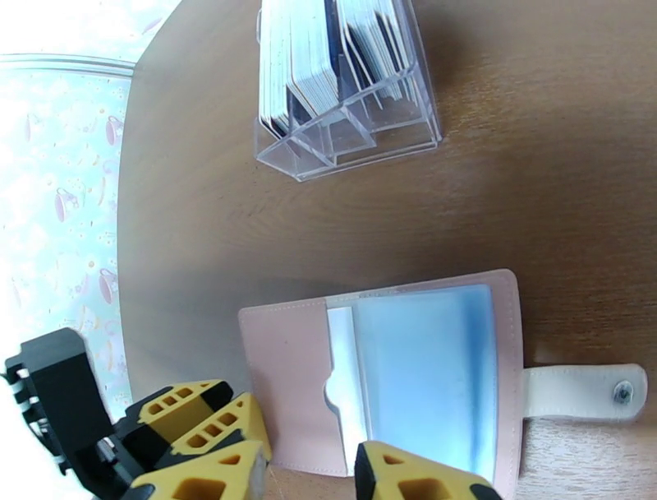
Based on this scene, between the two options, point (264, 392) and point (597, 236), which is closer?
point (597, 236)

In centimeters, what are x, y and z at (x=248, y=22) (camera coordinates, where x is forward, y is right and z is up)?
(24.5, -6.8, 22.6)

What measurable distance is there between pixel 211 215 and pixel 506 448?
0.272 m

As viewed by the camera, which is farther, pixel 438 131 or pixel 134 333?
pixel 134 333

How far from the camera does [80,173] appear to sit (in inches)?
19.88

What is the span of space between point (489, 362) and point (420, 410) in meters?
0.041

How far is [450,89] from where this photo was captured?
0.139 meters

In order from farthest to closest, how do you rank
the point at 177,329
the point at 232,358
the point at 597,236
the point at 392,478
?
1. the point at 177,329
2. the point at 232,358
3. the point at 597,236
4. the point at 392,478

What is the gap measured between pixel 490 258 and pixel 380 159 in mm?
75

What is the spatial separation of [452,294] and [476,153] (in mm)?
63

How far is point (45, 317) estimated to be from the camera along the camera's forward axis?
45.9 centimetres

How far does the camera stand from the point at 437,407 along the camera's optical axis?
0.144 m

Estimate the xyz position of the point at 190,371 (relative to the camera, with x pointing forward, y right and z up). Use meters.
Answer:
(0.337, -0.140, -0.104)

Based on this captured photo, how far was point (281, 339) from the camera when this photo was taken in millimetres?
183

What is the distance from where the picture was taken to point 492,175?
131 millimetres

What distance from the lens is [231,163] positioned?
0.855ft

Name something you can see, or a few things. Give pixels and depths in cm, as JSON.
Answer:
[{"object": "pink card holder", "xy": [282, 378], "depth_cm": 18.3}, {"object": "credit cards", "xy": [328, 57], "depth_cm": 10.5}]

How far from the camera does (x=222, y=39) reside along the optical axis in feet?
0.902
